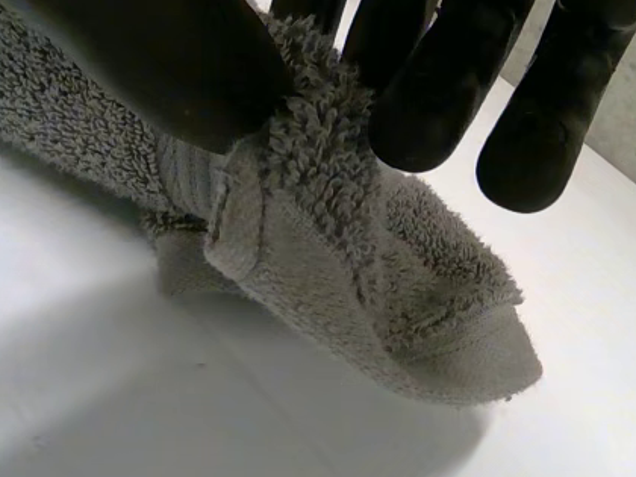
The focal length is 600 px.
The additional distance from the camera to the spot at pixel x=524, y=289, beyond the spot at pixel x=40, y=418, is 0.151 m.
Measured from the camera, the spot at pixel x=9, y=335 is 0.138 m away.
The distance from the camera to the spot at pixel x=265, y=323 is 0.175 m.
